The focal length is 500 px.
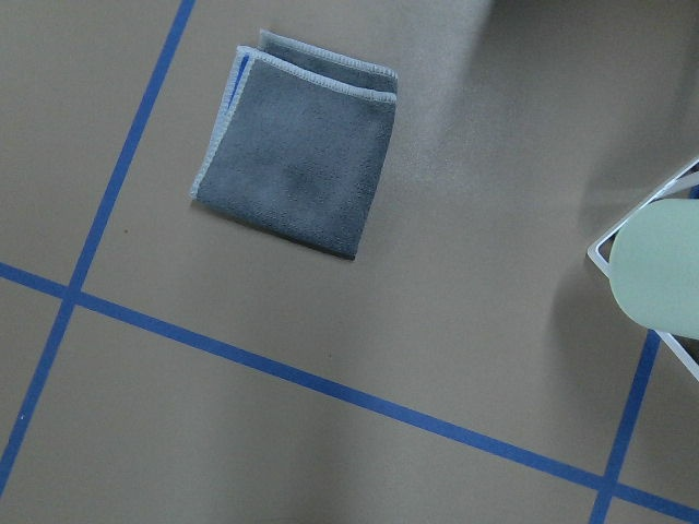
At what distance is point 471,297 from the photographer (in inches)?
13.97

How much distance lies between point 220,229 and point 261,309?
0.065 metres

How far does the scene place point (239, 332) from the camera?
14.09 inches

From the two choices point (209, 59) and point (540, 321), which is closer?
point (540, 321)

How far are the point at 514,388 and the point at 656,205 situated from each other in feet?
0.486

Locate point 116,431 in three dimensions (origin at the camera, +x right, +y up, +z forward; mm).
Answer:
(-165, -121, 355)

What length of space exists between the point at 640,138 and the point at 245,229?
29.0 centimetres

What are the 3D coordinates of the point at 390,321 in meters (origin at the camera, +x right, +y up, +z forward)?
(0.028, -0.043, 0.355)

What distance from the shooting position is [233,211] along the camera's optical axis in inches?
13.95

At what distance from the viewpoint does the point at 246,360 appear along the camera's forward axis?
1.169 feet

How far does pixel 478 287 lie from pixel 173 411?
0.761ft

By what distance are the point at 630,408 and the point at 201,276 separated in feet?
1.025

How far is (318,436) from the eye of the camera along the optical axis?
0.351 m

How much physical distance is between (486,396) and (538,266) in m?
0.098

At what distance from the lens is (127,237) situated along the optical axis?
0.366 m

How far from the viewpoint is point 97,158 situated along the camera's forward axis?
37.1 cm

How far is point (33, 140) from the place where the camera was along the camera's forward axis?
1.227ft

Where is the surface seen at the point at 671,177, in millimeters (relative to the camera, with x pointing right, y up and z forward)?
(227, 59, 356)

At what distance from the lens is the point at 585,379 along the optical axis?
1.142ft
